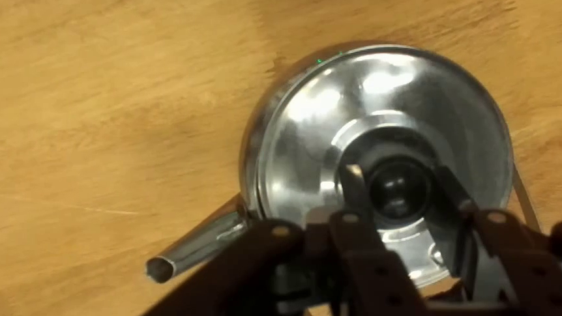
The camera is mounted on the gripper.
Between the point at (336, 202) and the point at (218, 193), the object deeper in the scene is the point at (218, 193).
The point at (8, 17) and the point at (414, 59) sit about 8.3 in from each other.
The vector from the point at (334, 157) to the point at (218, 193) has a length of 4.6 in.
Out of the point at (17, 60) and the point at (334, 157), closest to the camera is the point at (334, 157).
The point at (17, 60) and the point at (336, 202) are 7.6 in apart.
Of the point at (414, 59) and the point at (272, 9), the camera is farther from the point at (272, 9).
